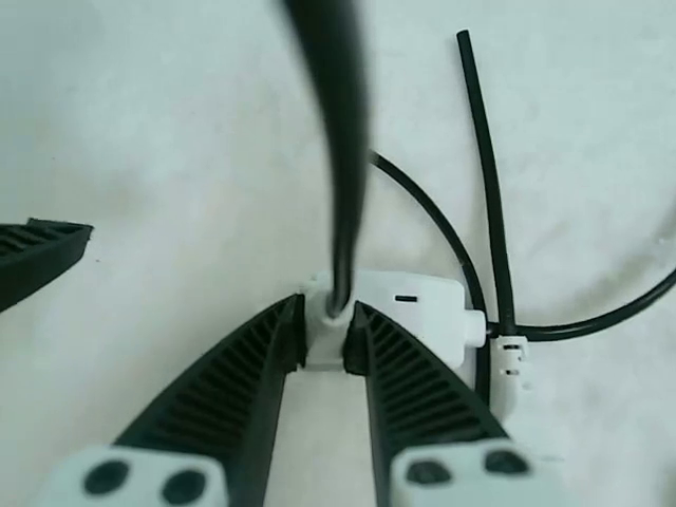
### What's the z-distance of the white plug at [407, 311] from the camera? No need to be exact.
16 cm.

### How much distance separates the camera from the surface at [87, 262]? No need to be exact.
18 cm.

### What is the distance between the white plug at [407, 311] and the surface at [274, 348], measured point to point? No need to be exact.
6 cm.

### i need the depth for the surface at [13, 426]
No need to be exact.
16 cm.

